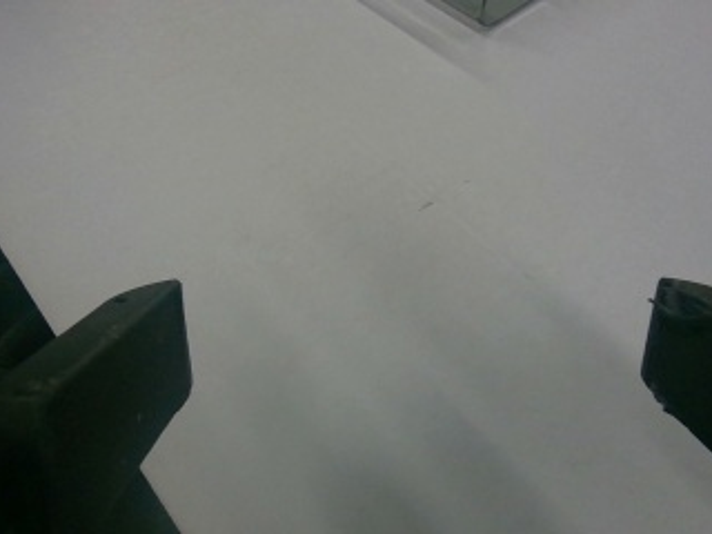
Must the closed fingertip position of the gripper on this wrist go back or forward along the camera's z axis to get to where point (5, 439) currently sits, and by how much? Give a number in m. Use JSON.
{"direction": "back", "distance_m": 0.057}

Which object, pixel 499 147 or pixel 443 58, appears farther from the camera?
pixel 443 58

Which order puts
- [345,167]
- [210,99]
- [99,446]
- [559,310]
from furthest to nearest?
[210,99], [345,167], [559,310], [99,446]

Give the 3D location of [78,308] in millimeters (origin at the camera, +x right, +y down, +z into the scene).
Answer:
(-88, 13, 156)

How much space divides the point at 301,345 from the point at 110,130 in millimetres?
125

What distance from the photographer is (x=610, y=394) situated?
0.137 metres

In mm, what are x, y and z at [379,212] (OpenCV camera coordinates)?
(9, -19, 172)

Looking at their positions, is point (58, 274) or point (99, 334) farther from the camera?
point (58, 274)

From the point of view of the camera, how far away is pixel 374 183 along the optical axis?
179mm

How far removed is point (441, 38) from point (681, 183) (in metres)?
0.121

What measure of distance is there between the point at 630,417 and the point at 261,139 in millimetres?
160

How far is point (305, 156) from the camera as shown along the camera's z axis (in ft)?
0.614

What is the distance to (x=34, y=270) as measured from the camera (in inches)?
6.47

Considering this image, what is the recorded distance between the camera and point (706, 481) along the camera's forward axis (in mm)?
125

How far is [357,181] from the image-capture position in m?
0.180

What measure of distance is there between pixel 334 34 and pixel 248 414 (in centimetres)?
17.9

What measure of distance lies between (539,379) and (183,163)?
148mm

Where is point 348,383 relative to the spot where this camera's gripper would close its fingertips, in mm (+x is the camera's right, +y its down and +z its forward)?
(-15, 26, 30)

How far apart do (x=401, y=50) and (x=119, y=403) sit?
0.200 metres

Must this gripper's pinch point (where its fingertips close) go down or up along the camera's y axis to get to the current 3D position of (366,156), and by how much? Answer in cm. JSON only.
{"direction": "up", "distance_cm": 5.1}

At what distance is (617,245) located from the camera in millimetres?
163

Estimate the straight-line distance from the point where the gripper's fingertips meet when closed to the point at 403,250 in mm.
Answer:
54

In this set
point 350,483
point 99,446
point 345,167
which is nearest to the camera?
point 99,446

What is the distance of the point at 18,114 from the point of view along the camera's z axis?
0.204 metres

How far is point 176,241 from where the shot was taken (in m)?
0.169

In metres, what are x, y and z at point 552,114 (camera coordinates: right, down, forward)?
(0.081, -0.063, 0.196)

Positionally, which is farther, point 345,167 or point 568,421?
point 345,167
